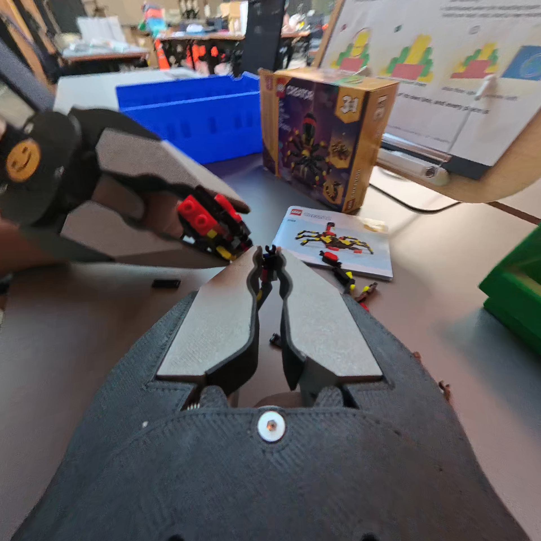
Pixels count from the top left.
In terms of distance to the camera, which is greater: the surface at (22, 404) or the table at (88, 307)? the table at (88, 307)
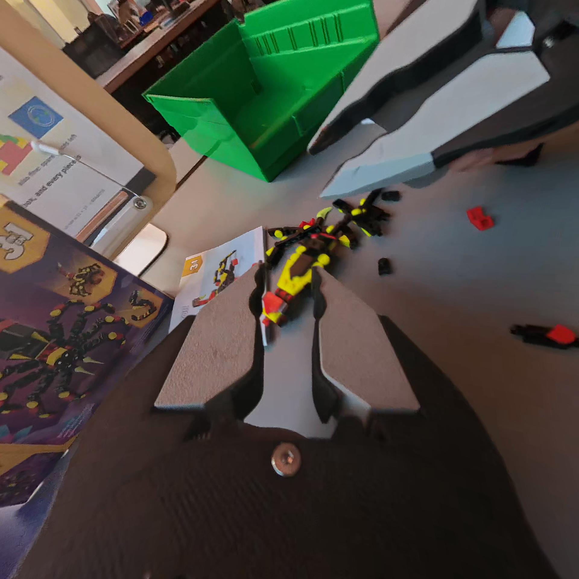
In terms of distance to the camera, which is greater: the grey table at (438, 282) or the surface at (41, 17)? the surface at (41, 17)
